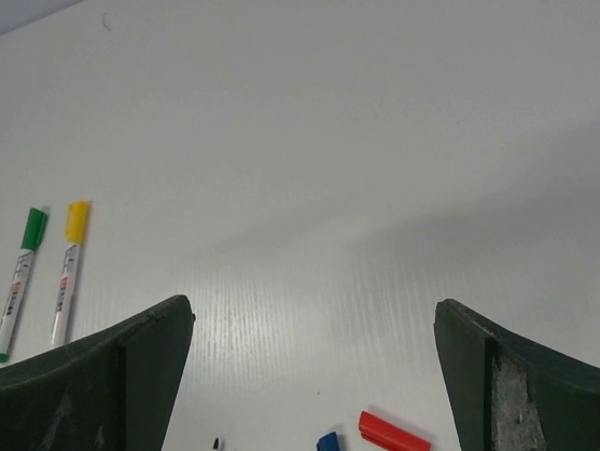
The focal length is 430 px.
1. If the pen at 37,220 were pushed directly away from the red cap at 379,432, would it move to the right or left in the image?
left
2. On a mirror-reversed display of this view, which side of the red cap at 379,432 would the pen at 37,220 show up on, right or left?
right
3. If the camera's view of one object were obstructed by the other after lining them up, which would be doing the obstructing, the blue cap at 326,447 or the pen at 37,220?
the blue cap
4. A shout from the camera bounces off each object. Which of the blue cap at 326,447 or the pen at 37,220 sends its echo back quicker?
the blue cap
